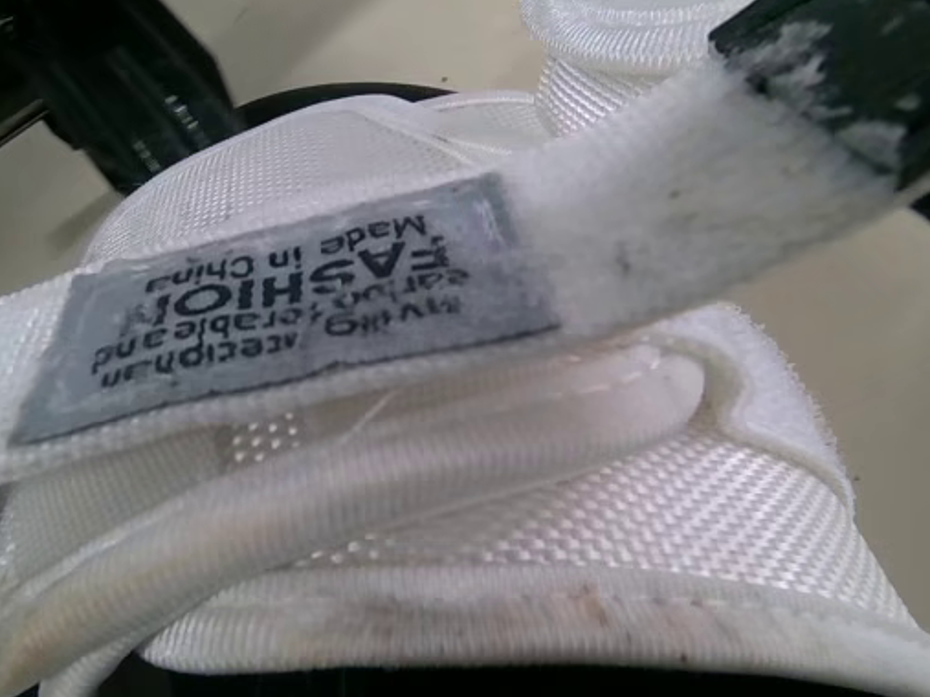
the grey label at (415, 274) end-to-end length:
0.043 meters
